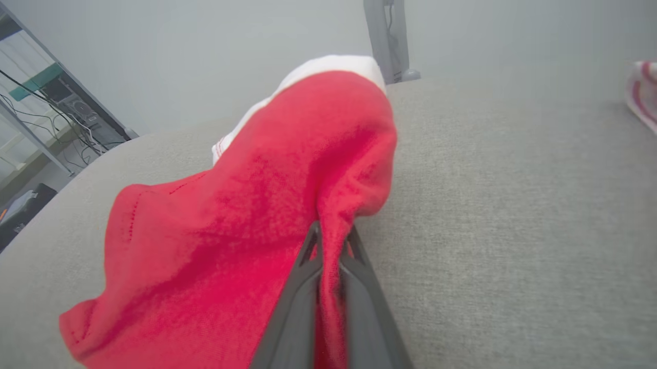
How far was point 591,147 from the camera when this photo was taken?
0.152 metres

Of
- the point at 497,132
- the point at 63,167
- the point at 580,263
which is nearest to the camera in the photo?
the point at 580,263

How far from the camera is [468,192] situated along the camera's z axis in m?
0.155

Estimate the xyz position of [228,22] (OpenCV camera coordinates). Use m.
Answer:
(-0.222, -0.409, 0.555)

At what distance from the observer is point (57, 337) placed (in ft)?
0.626

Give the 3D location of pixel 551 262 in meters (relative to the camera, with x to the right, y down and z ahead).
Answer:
(0.107, 0.027, 0.118)

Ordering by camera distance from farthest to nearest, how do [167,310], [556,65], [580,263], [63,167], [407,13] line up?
[63,167]
[407,13]
[556,65]
[167,310]
[580,263]

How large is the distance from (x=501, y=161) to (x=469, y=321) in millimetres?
108

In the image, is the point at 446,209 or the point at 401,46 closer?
the point at 446,209

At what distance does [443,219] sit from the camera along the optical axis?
14.9 centimetres

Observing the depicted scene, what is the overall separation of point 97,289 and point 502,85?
1.294ft

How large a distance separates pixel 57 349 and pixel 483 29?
0.713 metres

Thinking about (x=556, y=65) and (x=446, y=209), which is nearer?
(x=446, y=209)

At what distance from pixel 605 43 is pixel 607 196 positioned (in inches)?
20.34

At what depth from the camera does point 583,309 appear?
103mm

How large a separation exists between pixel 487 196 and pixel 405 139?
0.081 meters

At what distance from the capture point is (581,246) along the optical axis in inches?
4.63

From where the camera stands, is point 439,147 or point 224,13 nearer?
point 439,147

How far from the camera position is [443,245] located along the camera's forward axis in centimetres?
13.9

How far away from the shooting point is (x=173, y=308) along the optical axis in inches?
5.31

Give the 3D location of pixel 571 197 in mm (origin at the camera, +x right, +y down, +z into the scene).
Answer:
(133, -5, 134)

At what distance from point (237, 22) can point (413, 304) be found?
66.8cm

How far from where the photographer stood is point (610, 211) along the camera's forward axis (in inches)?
4.87
